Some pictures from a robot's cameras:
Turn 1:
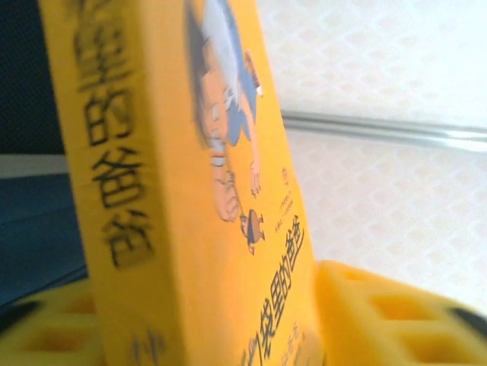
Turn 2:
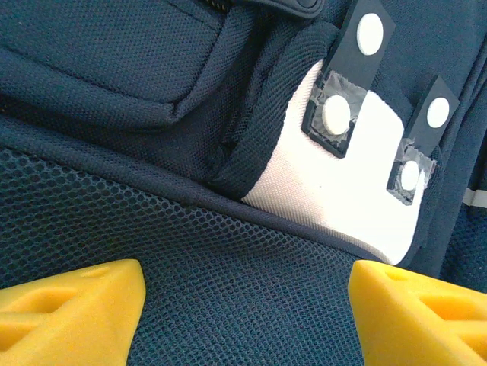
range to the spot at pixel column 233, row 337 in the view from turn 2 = 104 mm
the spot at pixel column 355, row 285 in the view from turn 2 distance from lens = 89 mm
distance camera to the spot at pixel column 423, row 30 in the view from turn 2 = 142 mm
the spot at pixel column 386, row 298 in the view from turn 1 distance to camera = 70 mm
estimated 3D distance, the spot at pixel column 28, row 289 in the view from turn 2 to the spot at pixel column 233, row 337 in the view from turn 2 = 66 mm
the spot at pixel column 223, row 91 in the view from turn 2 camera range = 100 mm
